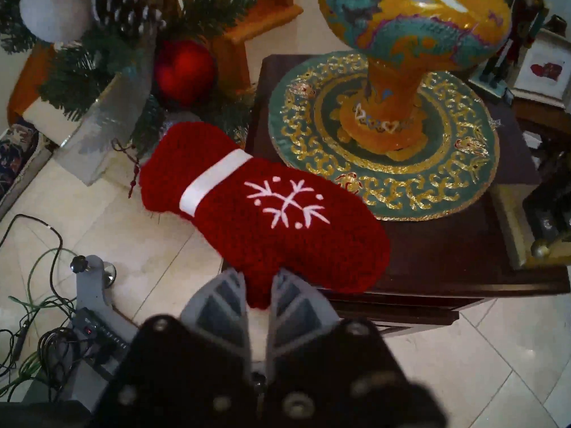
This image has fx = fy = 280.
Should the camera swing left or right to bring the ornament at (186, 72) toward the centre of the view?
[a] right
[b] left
b

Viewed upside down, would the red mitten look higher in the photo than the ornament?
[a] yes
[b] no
a

